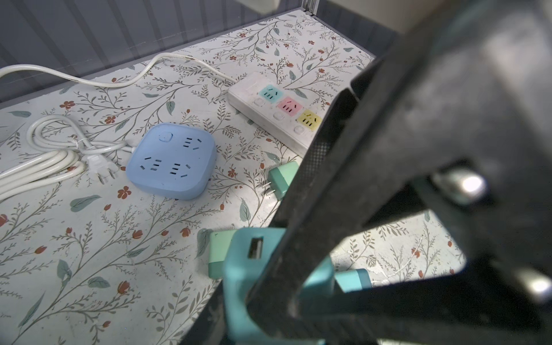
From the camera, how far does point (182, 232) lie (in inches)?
9.67

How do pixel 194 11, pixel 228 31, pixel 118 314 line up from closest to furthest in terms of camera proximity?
pixel 118 314 < pixel 194 11 < pixel 228 31

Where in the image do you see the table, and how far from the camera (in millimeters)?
[90,238], 228 millimeters

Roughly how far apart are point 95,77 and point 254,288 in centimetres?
48.8

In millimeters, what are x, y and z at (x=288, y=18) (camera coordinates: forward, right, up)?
(548, 34, 408)

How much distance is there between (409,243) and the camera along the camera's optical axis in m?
0.274

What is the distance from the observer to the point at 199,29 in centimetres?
46.9

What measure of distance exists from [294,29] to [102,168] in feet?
1.722

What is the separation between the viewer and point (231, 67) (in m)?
0.414

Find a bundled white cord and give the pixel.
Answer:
[53, 157]

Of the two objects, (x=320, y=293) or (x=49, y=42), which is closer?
(x=320, y=293)

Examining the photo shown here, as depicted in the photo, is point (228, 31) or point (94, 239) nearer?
point (94, 239)

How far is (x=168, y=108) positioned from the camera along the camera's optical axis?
13.31 inches

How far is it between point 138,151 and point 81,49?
0.266m

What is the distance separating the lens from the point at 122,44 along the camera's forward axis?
386 millimetres

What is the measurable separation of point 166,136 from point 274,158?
16.0cm

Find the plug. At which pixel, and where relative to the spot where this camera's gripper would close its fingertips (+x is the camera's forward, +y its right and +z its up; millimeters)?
[248, 269], offset (-28, -9, 20)

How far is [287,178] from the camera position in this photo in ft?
0.886

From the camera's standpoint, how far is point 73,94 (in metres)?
0.327

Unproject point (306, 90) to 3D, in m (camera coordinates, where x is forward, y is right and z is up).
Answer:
(0.407, 0.063, 0.161)
